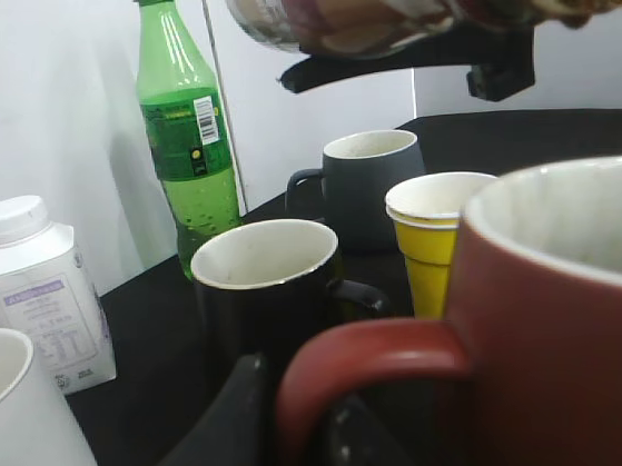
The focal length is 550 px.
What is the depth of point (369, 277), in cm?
41.6
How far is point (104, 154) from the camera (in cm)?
45.7
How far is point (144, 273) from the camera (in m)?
0.49
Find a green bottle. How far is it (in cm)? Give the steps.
Location: (185, 134)
Endpoints: (149, 143), (225, 126)
Span in pixels = √((225 − 149)² + (143 − 126)²) = 78 px
Physical span ≈ 5.8 cm
Depth = focal length × physical span ÷ span in pixels = 550 × 5.8 ÷ 78 = 40.9 cm
